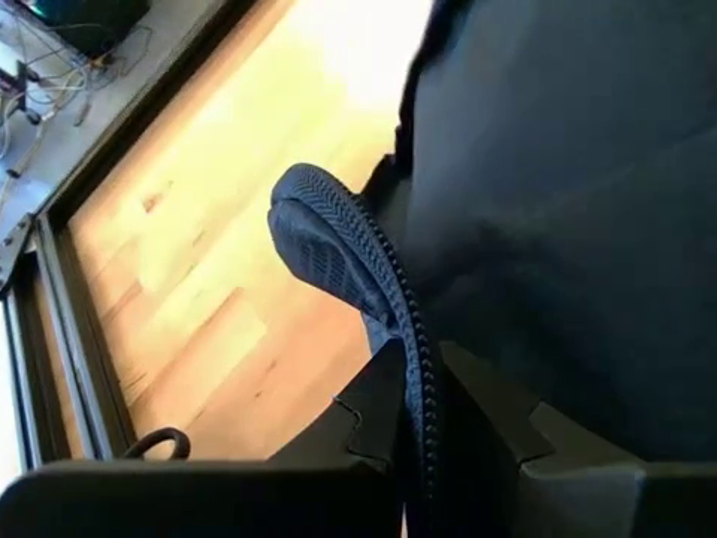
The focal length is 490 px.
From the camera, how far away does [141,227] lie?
1.292ft

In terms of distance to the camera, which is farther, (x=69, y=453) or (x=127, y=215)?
(x=127, y=215)

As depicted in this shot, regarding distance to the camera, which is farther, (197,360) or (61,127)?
(61,127)

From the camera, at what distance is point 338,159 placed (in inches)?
11.96

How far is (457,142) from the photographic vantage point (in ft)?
0.54

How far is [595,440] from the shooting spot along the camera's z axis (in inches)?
2.39

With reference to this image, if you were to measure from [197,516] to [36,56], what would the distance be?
152.31 inches

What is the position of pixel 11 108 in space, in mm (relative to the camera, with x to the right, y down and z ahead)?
(-2193, -1014, 3114)

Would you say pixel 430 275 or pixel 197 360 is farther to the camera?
pixel 197 360

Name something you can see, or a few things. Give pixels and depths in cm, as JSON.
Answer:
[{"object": "backpack", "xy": [410, 366], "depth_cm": 8.4}]

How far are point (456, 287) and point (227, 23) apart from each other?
0.41 m

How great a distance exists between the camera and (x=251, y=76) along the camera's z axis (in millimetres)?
393

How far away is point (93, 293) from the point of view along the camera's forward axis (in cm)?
39.3

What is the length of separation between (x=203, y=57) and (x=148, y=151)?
0.10 metres

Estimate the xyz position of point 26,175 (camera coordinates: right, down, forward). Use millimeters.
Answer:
(-1885, -530, 2793)

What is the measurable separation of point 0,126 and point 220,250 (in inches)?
143.13

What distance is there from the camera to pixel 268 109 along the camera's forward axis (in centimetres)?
36.3

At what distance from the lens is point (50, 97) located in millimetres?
3015
